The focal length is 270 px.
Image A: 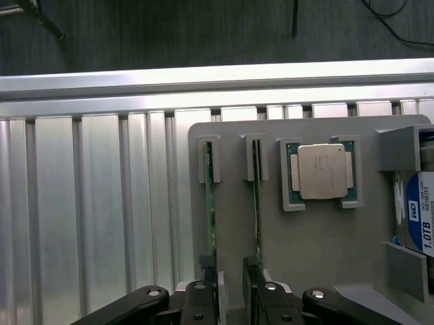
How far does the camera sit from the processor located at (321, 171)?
Roughly 20.8 cm
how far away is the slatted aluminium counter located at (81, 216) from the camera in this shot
Roughly 22.6 cm
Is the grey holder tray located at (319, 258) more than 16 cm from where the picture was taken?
Yes
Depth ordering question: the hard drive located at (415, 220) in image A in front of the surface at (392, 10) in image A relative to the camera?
Yes
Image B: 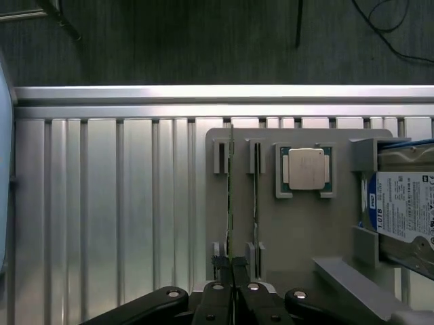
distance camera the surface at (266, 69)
Roughly 114.8 cm
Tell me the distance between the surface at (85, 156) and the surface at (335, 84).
Roughly 114.7 cm
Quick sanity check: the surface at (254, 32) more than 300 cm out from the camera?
No
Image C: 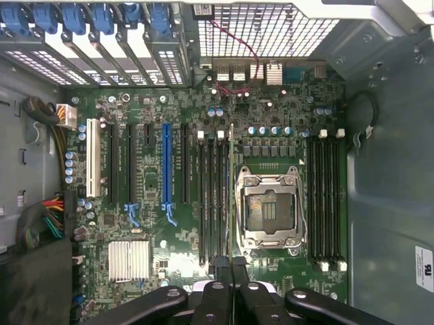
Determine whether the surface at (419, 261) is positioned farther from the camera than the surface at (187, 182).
No
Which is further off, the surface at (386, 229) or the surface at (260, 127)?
The surface at (260, 127)
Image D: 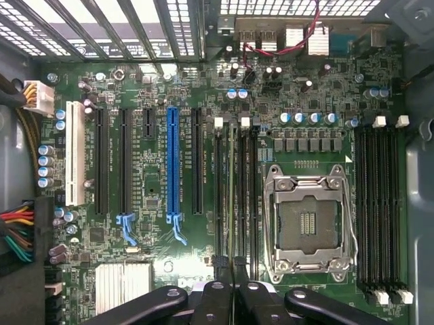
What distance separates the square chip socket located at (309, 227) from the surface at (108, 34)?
Roughly 22.1 cm
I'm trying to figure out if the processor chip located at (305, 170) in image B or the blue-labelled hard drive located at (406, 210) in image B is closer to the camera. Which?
The blue-labelled hard drive
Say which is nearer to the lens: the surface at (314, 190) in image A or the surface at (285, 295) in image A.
The surface at (285, 295) in image A
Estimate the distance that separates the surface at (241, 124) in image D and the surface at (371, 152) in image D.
Roughly 11.9 cm
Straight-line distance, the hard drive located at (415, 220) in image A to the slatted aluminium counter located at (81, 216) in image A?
Roughly 26.4 cm
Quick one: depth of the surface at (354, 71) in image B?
Roughly 116.8 cm
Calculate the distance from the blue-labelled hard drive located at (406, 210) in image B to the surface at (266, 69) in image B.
Roughly 103.5 cm
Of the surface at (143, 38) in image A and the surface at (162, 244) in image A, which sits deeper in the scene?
The surface at (143, 38) in image A
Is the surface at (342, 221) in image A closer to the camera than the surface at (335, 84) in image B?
Yes
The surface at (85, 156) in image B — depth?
Roughly 29.5 cm
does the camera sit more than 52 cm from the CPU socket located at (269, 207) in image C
No
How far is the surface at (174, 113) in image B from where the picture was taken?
Roughly 29.7 cm
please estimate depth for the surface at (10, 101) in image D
Roughly 18.1 cm
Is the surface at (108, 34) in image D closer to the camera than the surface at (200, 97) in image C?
Yes
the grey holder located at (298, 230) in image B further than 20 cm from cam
Yes
